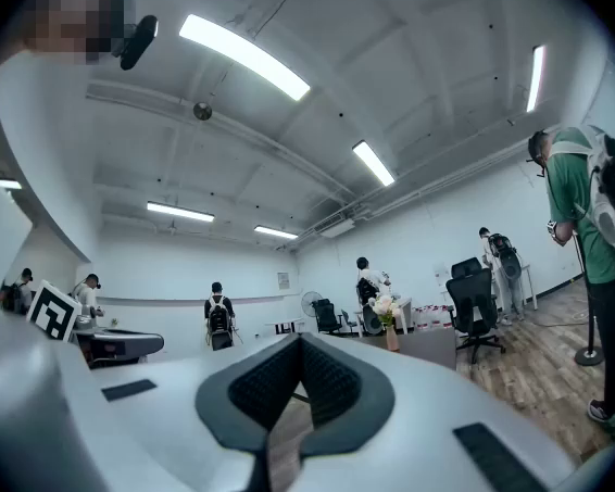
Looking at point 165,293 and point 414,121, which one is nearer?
point 414,121

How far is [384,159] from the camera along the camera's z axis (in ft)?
9.841

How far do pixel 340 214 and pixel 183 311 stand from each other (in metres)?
4.083

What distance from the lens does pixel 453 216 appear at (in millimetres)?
2636

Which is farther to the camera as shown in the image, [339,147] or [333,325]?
[333,325]

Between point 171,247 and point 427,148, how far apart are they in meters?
6.001

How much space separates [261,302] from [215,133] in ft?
12.928

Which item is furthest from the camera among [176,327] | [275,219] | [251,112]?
[275,219]

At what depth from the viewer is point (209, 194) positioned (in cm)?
290.8

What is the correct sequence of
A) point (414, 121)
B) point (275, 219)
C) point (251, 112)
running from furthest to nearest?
point (275, 219) > point (414, 121) > point (251, 112)

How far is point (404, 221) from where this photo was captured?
337.7 cm

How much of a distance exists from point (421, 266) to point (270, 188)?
347.6 centimetres

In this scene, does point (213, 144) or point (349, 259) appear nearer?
point (213, 144)

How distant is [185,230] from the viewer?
10.346 ft

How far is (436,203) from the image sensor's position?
2911 mm

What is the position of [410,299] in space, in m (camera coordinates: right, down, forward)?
(2.086, 1.070, 2.940)

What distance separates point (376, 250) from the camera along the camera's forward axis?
12.345 feet

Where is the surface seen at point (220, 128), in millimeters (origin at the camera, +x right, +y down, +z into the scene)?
(-1202, -1637, 1843)

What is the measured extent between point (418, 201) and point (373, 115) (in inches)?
81.29

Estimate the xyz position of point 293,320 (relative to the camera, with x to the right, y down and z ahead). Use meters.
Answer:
(-0.314, 1.754, 3.626)

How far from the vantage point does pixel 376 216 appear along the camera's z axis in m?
3.887

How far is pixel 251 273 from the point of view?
4332mm

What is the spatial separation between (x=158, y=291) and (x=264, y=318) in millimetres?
2673
